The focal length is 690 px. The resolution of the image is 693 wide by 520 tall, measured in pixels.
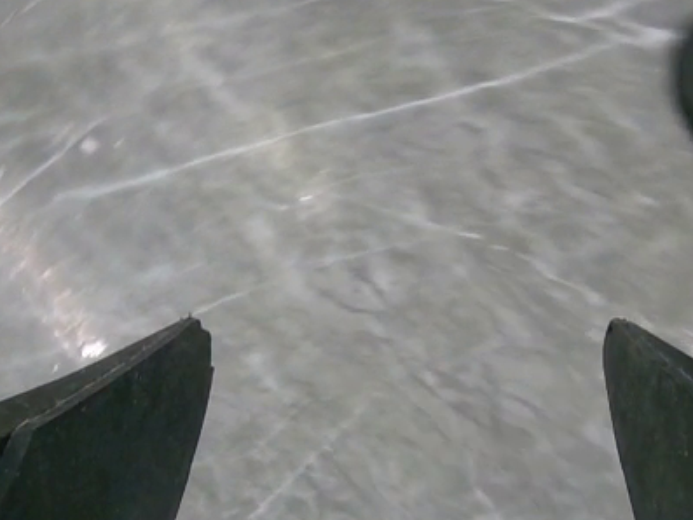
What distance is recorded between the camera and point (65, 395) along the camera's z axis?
104mm

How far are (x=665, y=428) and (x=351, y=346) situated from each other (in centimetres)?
26.5

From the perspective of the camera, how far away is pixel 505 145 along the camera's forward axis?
1.257 ft

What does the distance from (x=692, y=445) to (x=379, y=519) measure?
0.919ft

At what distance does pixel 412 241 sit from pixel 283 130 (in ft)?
0.31

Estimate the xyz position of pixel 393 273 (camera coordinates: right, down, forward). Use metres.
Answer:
(0.026, 0.007, 0.371)

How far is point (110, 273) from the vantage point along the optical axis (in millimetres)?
369

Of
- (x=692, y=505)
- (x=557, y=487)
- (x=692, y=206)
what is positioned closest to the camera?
(x=692, y=505)

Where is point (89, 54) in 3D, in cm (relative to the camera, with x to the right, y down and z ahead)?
(-13.8, -11.2, 38.8)

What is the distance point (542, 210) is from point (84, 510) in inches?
12.56

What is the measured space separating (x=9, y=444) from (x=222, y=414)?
278 mm

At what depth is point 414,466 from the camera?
35.5cm

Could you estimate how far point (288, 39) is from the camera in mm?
391

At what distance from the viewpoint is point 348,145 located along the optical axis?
1.253 ft

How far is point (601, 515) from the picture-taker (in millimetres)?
351

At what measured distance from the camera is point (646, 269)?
372 mm

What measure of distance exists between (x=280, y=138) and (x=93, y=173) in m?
0.10

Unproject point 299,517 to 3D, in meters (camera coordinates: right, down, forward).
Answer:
(-0.023, 0.129, 0.351)

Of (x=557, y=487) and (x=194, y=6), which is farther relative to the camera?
(x=194, y=6)

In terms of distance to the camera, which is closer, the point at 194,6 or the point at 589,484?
the point at 589,484

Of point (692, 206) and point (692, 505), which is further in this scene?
point (692, 206)

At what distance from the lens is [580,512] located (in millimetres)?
352

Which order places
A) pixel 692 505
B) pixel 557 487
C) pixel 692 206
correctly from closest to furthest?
pixel 692 505 → pixel 557 487 → pixel 692 206
